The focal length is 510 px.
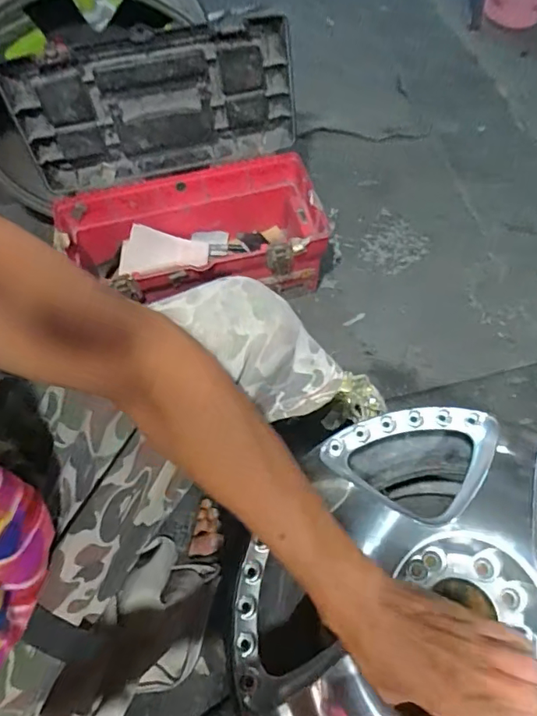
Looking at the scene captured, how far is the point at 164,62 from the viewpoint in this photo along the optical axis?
782 mm

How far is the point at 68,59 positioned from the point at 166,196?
0.817ft

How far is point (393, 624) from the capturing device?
36.5 centimetres

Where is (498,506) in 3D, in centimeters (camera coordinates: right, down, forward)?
(23.3, 15.0, 50.3)

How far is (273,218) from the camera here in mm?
978

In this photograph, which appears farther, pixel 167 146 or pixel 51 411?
pixel 167 146

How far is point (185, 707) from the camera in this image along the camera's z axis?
0.648 metres

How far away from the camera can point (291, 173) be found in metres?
0.910

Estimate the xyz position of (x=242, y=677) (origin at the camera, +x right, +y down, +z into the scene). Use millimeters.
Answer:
(-25, 306, 487)

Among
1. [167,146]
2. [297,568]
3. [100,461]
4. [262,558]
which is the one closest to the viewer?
[297,568]

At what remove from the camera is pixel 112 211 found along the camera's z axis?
36.23 inches

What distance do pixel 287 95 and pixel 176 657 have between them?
871 millimetres

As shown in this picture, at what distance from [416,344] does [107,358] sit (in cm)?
67.9

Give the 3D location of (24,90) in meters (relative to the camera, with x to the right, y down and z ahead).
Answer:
(-0.364, -0.401, 0.790)

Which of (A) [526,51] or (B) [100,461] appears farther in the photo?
(A) [526,51]

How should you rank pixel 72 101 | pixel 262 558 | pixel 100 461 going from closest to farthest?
pixel 100 461 < pixel 262 558 < pixel 72 101

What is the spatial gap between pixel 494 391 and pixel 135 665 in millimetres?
656

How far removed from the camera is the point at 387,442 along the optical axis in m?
0.630

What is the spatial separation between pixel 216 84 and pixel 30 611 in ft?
2.532

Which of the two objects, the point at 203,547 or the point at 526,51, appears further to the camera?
the point at 526,51

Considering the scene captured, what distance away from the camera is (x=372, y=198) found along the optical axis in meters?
1.081

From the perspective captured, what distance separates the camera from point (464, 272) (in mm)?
968

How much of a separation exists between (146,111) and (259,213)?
0.254m
